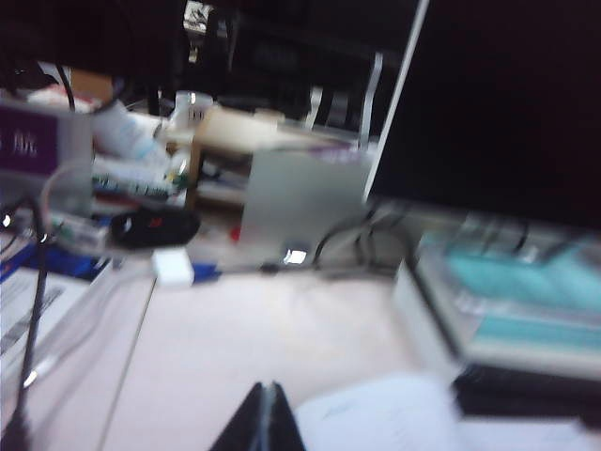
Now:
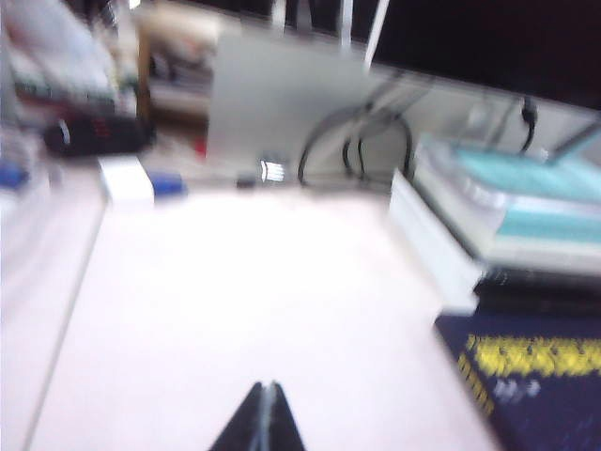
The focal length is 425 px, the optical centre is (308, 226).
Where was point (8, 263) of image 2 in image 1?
[79, 338]
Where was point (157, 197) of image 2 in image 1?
[196, 280]
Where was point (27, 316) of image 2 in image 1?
[91, 384]
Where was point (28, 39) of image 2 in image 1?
[105, 143]
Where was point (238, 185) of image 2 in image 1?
[263, 269]
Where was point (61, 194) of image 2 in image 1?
[121, 275]
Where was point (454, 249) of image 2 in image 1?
[440, 344]
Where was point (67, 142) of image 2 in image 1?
[127, 230]
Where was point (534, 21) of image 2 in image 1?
[506, 164]
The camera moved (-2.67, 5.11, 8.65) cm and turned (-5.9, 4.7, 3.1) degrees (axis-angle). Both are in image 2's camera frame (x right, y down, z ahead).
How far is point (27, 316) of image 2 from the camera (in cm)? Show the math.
Same point in image 1: (91, 384)
Lens distortion: small
Without the rotation = (91, 384) rotated by (5.9, -4.7, -3.1) degrees = (62, 354)
Parallax in y = 354 - 316 = 38 px
Pixels from centre = 354 - 226 = 128 px
Depth = (focal length * move down - pixels from centre * move ahead) / parallax = (425 * 5.11 - 128 * 8.65) / 38 = (2171.75 - 1107.2) / 38 = 1064.55 / 38 = 28.0 cm
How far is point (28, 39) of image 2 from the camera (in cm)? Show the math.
Same point in image 1: (105, 143)
Lens distortion: small
Without the rotation = (105, 143) rotated by (5.9, -4.7, -3.1) degrees = (49, 105)
Parallax in y = 105 - 39 = 66 px
Pixels from centre = 105 - 226 = -121 px
Depth = (focal length * move down - pixels from centre * move ahead) / parallax = (425 * 5.11 - (-121) * 8.65) / 66 = (2171.75 - (-1046.65)) / 66 = 3218.4 / 66 = 48.8 cm
